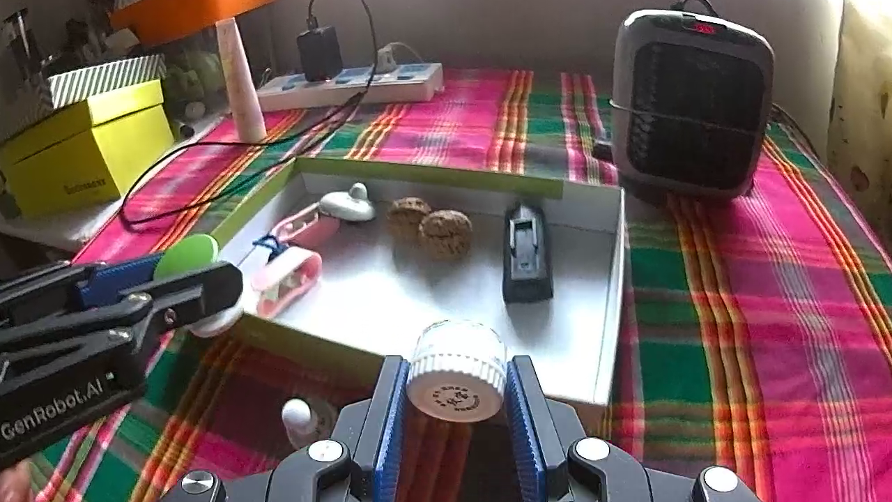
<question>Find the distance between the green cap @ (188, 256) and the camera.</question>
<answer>approximately 15 centimetres</answer>
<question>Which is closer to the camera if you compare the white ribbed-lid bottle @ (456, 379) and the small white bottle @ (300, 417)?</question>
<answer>the white ribbed-lid bottle</answer>
